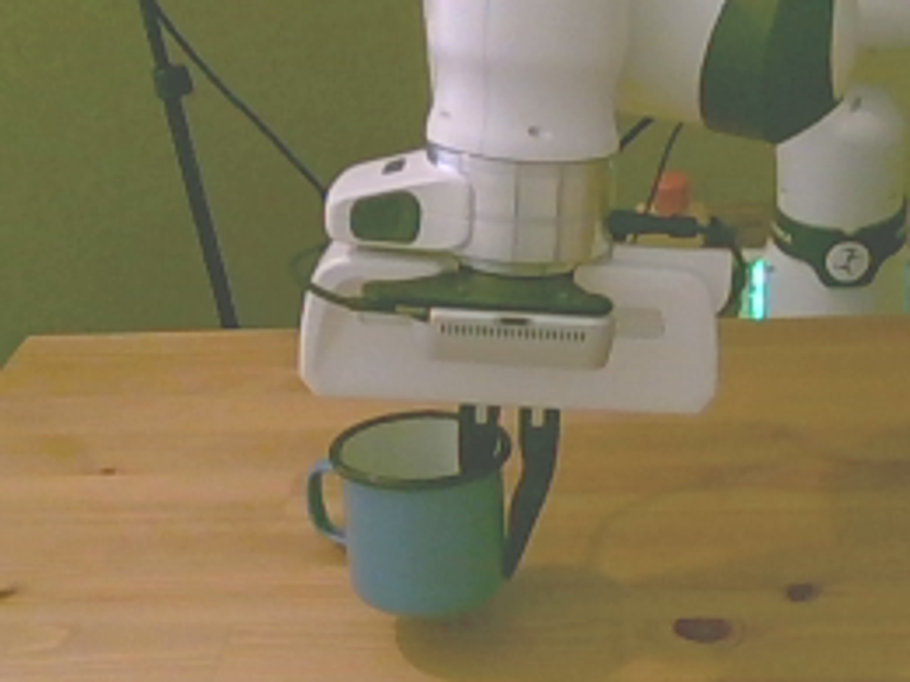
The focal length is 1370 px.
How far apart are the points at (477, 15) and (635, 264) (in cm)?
13.4
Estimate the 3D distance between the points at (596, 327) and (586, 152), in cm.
8.8
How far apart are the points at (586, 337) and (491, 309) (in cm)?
4.6
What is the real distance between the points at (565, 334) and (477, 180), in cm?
9.0
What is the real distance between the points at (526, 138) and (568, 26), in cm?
5.0
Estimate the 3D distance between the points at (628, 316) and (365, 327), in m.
0.12
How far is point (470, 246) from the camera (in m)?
0.60
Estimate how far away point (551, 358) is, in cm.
65.1
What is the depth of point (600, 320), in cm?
64.7
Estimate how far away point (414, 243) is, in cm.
60.7
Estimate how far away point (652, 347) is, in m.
0.65
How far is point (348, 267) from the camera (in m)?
0.62
